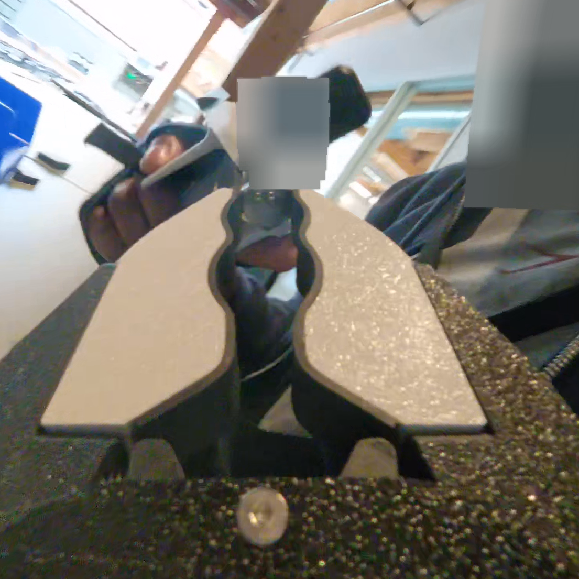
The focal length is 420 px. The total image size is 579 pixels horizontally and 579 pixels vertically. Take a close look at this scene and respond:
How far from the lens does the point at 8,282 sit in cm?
30.4

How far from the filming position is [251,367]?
0.399 meters

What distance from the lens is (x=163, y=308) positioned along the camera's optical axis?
8.2 centimetres

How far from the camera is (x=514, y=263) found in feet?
0.943

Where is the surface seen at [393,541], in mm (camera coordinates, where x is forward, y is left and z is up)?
(52, -11, -27)

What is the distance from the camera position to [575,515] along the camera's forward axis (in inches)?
2.34

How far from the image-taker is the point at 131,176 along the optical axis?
0.237 m

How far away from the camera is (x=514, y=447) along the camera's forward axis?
0.215 feet

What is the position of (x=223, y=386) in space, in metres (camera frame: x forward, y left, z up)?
(0.073, 0.011, -0.015)

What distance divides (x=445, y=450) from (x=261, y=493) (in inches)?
1.07

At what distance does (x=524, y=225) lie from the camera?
0.980 ft

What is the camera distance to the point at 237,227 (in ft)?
0.393

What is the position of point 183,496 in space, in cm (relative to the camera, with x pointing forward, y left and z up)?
(5.4, 1.3, -2.4)
